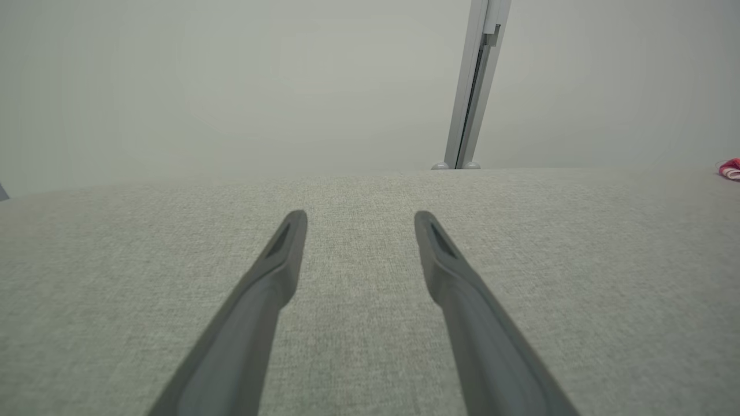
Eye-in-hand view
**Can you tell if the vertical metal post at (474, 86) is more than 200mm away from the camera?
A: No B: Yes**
B

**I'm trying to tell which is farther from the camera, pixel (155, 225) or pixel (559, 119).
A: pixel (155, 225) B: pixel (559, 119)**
B

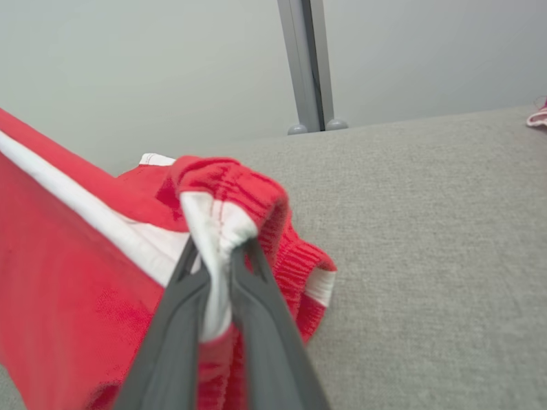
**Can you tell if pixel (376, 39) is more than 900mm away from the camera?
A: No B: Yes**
A

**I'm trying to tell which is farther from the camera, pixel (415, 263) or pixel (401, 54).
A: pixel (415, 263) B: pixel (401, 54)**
B

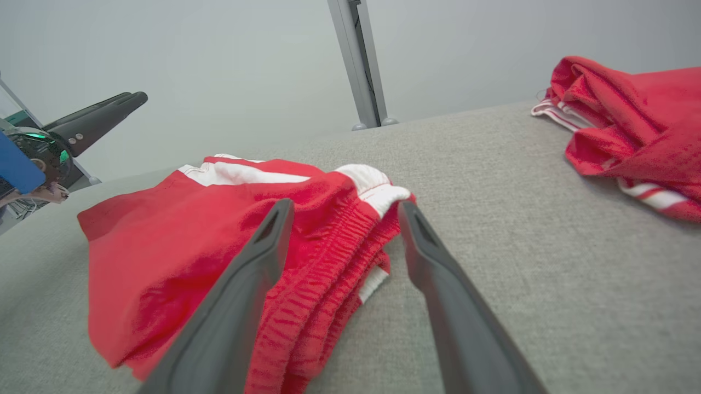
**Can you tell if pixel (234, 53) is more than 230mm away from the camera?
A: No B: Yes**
B

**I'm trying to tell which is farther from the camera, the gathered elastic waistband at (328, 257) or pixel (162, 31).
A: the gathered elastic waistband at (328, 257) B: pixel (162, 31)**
B

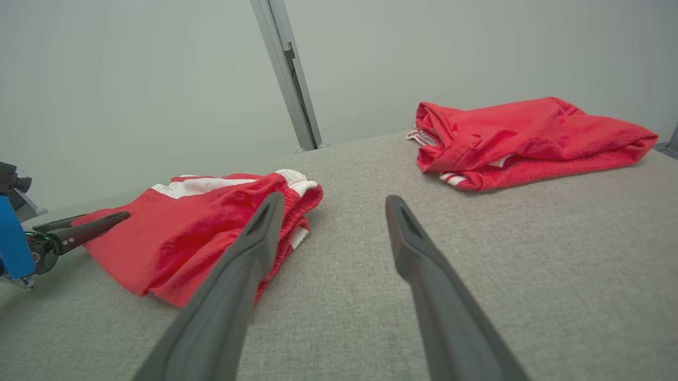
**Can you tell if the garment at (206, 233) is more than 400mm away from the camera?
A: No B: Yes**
A

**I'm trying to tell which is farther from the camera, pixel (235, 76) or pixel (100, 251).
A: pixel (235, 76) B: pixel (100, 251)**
A

